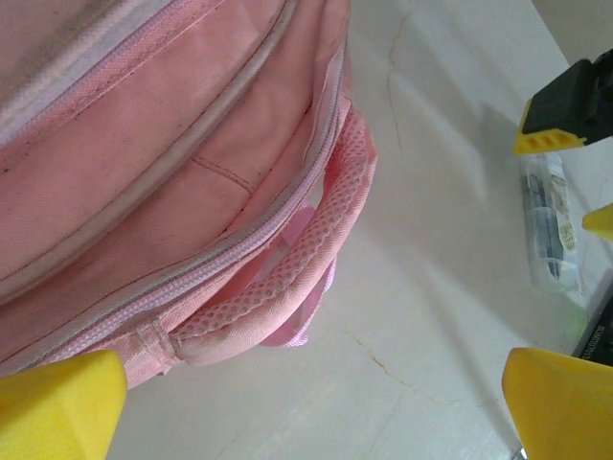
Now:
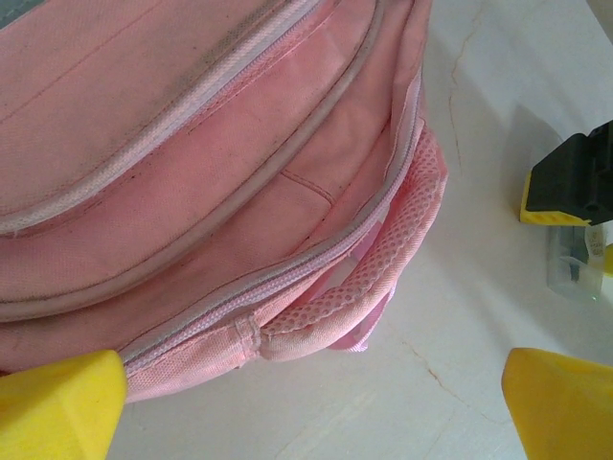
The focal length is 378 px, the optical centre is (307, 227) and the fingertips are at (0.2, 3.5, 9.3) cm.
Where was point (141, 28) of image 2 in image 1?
out of view
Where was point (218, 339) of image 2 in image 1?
[119, 349]
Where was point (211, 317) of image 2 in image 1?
[102, 326]
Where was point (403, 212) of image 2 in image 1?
[330, 198]
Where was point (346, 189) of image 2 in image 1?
[266, 176]
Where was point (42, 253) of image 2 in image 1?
out of view
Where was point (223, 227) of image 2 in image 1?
[125, 223]
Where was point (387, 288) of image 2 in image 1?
[313, 280]
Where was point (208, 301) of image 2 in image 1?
[98, 309]
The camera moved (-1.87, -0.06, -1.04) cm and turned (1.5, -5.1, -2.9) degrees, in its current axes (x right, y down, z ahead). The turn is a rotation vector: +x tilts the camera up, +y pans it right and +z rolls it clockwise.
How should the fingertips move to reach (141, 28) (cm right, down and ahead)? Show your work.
Match in image 1: out of view, so can't triangulate
Depth by eye ≈ 12.2 cm
Right of the camera = (x − centre x) × depth ÷ focal length = (141 − 307) × 12.2 ÷ 378 = -5.4 cm
Down from the camera = (y − centre y) × depth ÷ focal length = (28 − 227) × 12.2 ÷ 378 = -6.4 cm
Offset = (right, down, depth) − fingertips = (-5.4, -6.4, 12.2) − (0.2, 3.5, 9.3) = (-5.6, -9.9, 2.9) cm
Is that point where the fingertips would close? no
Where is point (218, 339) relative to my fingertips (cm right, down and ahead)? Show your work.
Match in image 1: (119, 349)
Lens distortion: small
Corrected for the turn = (119, 349) rotated by (-1.5, 5.1, 2.9) degrees = (152, 346)
Shift in x = 152 − 218 = -66 px
Pixels from centre = 152 − 307 = -155 px
Depth = (focal length × move right − pixels from centre × move ahead) ÷ shift = (378 × (-1.87) − (-155) × (-1.04)) ÷ (-66) = (-706.86 − 161.2) ÷ (-66) = -868.06 ÷ (-66) = 13.2 cm
Right of the camera = (x − centre x) × depth ÷ focal length = (218 − 307) × 13.2 ÷ 378 = -3.1 cm
Down from the camera = (y − centre y) × depth ÷ focal length = (339 − 227) × 13.2 ÷ 378 = 3.9 cm
Offset = (right, down, depth) − fingertips = (-3.1, 3.9, 13.2) − (0.2, 3.5, 9.3) = (-3.3, 0.4, 3.9) cm
Is that point where the fingertips would close? no
